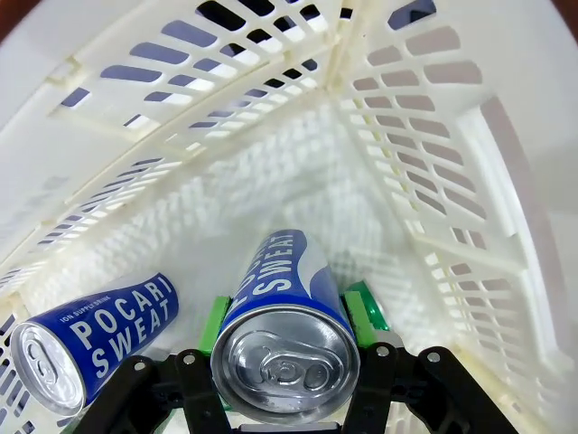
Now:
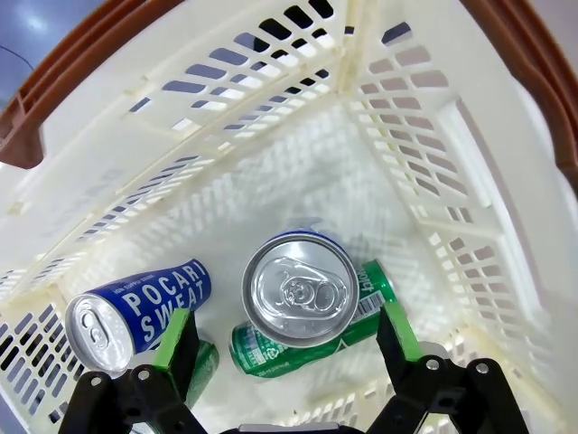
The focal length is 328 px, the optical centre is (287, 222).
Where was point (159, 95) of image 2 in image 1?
[98, 84]
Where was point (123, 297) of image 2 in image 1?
[71, 326]
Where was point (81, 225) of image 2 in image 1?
[31, 237]
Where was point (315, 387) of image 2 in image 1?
hidden
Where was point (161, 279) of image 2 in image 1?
[118, 302]
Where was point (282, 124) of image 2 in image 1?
[261, 123]
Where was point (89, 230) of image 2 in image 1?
[43, 240]
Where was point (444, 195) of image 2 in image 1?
[452, 215]
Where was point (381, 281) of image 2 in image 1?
[370, 306]
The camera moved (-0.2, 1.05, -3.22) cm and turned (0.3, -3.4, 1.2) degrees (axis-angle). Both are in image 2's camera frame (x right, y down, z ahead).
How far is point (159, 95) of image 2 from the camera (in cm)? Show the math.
In image 1: (98, 84)
Lens distortion: too large to triangulate
Estimated depth ≈ 11.6 cm
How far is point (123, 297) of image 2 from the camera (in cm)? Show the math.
In image 1: (71, 326)
Lens distortion: too large to triangulate
Estimated depth ≈ 16.3 cm
